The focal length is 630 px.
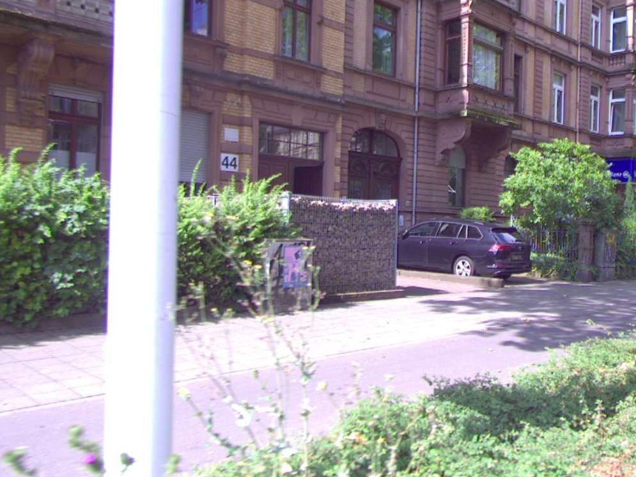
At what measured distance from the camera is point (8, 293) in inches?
289

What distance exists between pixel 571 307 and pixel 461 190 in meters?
12.0

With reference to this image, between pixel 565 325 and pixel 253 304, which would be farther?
pixel 253 304

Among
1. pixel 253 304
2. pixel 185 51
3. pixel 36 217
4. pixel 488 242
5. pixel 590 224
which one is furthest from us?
pixel 590 224

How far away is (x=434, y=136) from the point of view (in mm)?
20387

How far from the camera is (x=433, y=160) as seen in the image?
20.4 meters

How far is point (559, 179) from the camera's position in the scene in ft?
58.1

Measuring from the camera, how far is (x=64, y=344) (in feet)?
22.8

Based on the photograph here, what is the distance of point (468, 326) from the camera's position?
8318 millimetres

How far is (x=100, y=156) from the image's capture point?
13.9 meters

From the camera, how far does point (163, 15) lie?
7.46 ft

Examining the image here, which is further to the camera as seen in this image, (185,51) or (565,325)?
(565,325)

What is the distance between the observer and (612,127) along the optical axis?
28.4 metres

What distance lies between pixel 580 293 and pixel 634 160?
57.5 feet

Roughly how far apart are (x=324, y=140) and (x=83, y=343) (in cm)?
1179

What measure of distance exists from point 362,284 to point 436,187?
10275 mm

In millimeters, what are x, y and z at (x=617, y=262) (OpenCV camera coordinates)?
(8059, 626, 16284)

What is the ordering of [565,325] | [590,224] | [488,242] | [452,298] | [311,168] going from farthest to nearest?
[311,168]
[590,224]
[488,242]
[452,298]
[565,325]

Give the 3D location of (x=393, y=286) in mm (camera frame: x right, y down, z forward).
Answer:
(1638, 975, 13468)

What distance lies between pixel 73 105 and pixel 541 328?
33.6 feet

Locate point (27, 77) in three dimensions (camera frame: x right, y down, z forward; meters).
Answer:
(-5.36, -2.90, 12.49)

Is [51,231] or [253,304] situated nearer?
[51,231]

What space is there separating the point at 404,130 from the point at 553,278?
663 centimetres
